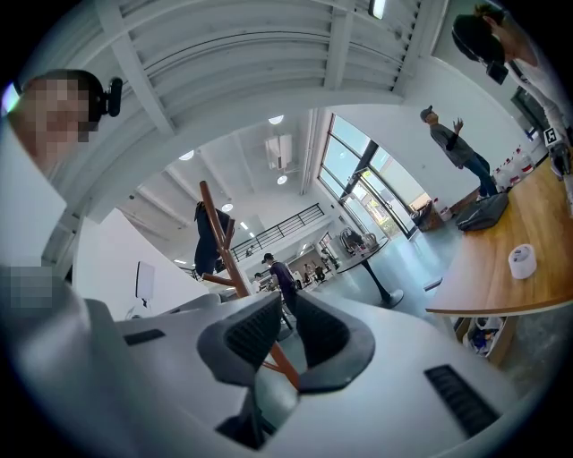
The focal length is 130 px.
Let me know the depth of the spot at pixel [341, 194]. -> Approx. 5.93 m
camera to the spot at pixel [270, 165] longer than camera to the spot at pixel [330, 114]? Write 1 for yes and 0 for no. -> 1
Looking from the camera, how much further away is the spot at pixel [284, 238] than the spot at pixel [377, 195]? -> Approx. 3.36 m
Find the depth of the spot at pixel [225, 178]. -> Approx. 5.81 m
